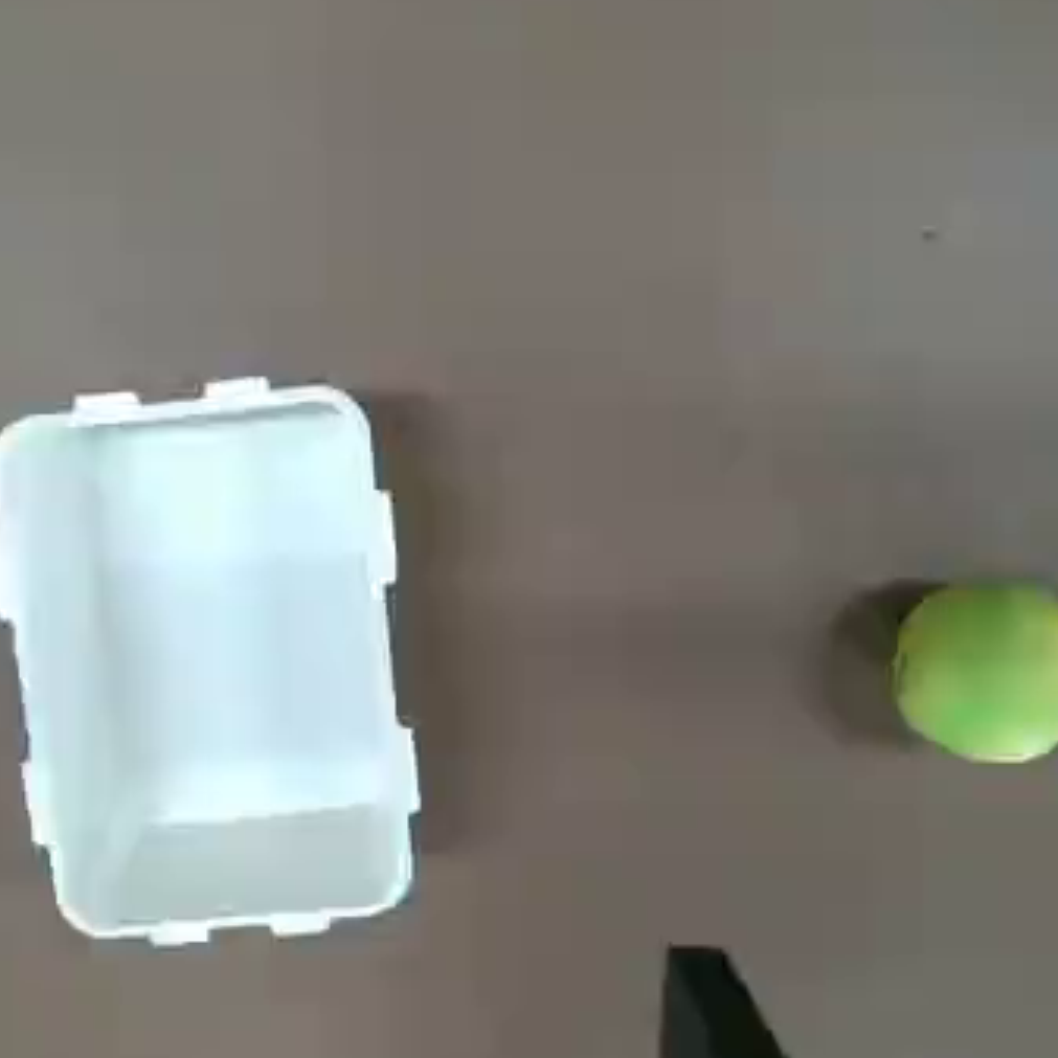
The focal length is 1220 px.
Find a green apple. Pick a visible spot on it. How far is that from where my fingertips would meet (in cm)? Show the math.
Where the fingertips would meet: at (311, 965), depth ≈ 15.6 cm
Green apple: at (993, 654), depth ≈ 52.4 cm
Forward = object depth - fingertip depth = 52.4 - 15.6 = 36.8 cm
Right of the fingertips ≈ 27.5 cm
Down from the fingertips ≈ -1.4 cm
Straight-line distance = √(forward² + right² + down²) = √(36.8² + 27.5² + (-1.4)²) = 46.0 cm
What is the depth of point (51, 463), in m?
0.530
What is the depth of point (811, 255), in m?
0.560
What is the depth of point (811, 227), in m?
0.558
